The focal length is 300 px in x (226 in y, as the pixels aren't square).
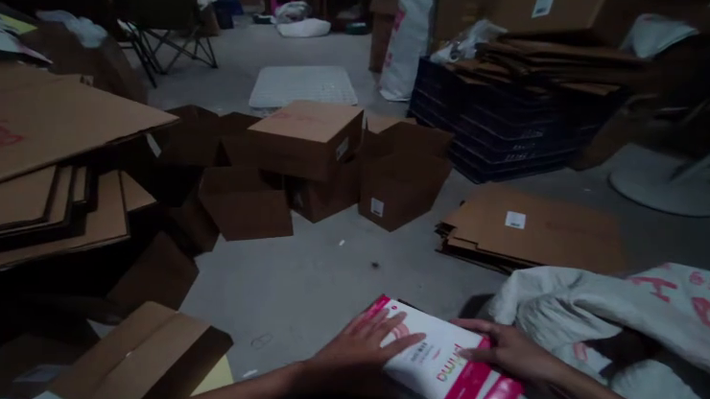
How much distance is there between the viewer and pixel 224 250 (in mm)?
908

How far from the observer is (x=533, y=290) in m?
0.529

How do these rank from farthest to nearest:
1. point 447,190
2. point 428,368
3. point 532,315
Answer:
1. point 447,190
2. point 532,315
3. point 428,368

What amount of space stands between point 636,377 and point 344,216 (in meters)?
0.840

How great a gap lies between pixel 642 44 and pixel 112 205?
2016mm

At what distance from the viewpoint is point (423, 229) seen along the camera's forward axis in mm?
1013

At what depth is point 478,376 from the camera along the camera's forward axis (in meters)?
0.379

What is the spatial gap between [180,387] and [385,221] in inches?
30.39

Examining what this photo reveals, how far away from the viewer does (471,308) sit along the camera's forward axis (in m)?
0.758

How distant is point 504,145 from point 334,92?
27.46 inches

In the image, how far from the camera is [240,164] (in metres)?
0.897

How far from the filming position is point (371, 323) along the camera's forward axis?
43.6cm

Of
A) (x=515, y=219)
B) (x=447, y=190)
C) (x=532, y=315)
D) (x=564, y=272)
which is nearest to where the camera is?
(x=532, y=315)

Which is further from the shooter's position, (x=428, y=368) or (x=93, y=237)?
(x=93, y=237)

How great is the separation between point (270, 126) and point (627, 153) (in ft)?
5.344

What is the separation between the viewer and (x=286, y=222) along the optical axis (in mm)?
969

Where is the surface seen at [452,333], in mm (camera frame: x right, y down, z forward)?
(151, 277, 437)

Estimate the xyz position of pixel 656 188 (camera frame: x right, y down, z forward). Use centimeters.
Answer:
(115.6, -4.4, 121.5)

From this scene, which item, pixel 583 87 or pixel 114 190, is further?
pixel 583 87

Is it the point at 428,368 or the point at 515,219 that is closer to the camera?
the point at 428,368

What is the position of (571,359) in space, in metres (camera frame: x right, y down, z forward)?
(0.353, 0.347, 0.457)

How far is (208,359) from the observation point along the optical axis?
1.825 feet

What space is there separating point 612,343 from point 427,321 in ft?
1.230
